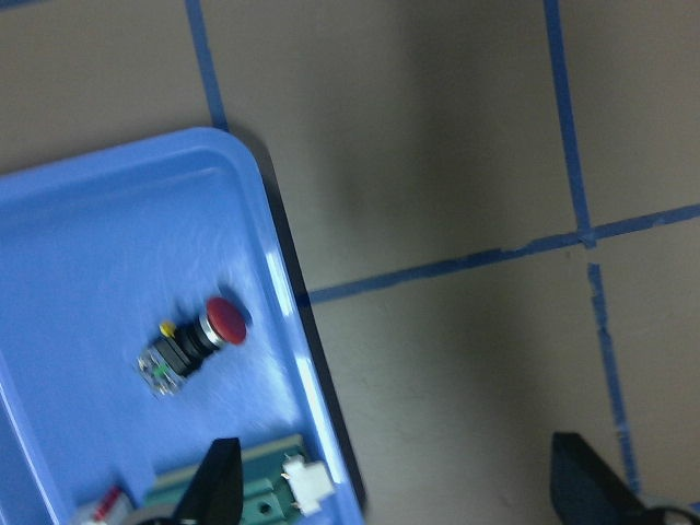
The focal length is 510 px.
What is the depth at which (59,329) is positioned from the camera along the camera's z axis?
14.55 inches

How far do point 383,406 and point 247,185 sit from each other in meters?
0.193

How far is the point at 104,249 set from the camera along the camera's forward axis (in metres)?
0.362

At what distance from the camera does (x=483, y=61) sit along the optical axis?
0.349 metres

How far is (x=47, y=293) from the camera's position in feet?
1.199

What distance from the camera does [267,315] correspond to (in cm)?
37.0

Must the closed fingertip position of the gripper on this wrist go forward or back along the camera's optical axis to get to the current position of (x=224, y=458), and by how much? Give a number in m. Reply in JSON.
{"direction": "back", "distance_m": 0.029}

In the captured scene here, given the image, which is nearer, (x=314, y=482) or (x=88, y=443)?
(x=314, y=482)

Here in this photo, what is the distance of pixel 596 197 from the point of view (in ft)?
1.199

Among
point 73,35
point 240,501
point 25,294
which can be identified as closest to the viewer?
point 240,501

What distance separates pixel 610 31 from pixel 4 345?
485 millimetres

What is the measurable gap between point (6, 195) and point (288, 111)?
193 mm

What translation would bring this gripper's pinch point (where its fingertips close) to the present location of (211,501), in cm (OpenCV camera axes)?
(-4.5, -0.3, -4.4)

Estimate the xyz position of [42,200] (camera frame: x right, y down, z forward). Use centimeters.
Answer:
(-20.9, -4.3, 34.1)

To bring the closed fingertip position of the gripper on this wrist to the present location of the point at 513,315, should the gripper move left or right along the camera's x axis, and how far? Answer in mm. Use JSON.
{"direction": "right", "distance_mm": 107}

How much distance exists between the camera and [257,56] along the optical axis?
13.60 inches

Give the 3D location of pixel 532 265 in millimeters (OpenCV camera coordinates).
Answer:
(131, 1, 373)

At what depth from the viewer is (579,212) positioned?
0.367 metres

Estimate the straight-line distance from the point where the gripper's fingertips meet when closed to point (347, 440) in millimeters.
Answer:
245

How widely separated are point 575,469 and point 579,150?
11.28 inches

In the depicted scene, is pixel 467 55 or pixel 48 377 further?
pixel 48 377

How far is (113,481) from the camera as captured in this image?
38.7cm

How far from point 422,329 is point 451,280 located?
0.042 meters

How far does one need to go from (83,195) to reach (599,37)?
1.217ft

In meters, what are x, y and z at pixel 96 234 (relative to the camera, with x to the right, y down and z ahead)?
(-0.182, -0.021, 0.360)

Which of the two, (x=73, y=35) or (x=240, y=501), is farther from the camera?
(x=73, y=35)

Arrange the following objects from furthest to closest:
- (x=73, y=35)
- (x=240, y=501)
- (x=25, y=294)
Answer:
(x=25, y=294) > (x=73, y=35) > (x=240, y=501)
